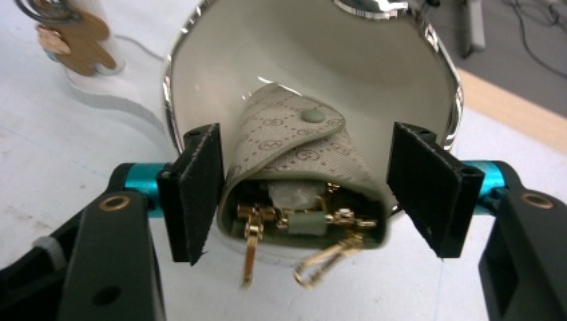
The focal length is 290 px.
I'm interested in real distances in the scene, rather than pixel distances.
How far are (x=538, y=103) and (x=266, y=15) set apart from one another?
5.002ft

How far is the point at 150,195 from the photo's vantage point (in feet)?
0.266

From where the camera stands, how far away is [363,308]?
17.6 centimetres

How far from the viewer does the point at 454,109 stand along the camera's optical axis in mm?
119

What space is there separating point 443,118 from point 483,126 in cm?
18.6

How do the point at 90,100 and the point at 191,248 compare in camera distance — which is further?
the point at 90,100

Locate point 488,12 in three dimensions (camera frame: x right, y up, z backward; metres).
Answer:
(1.034, 0.744, -1.442)

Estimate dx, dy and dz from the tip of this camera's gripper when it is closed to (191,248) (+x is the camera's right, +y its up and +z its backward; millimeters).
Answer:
(-34, -16, 32)

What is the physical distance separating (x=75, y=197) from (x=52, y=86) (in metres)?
0.086

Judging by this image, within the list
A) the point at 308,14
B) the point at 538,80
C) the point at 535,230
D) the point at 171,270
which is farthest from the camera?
the point at 538,80

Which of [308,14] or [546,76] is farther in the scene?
[546,76]

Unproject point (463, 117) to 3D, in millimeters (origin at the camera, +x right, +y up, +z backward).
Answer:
(167, 41, -266)

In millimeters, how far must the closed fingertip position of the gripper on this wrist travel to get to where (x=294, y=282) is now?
90

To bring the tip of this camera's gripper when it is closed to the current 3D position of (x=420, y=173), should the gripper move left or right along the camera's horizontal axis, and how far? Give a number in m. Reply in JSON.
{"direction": "right", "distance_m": 0.034}

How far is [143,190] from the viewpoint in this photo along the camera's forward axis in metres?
0.082

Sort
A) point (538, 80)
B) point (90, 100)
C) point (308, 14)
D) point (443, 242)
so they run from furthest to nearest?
point (538, 80)
point (90, 100)
point (308, 14)
point (443, 242)

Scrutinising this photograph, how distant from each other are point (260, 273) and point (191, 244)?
103mm

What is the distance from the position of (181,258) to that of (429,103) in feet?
0.385

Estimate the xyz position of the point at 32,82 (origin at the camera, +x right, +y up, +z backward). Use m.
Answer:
(-0.171, 0.054, -0.198)

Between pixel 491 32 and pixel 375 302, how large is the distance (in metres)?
1.673

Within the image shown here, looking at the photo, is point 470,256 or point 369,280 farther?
point 470,256

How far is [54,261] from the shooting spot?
64mm

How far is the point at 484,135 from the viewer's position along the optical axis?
261 mm

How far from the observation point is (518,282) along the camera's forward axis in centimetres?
6.3

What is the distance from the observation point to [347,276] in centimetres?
18.2

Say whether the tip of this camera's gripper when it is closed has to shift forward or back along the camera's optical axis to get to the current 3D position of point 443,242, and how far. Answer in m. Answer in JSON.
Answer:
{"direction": "back", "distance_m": 0.031}

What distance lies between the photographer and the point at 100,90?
0.189m
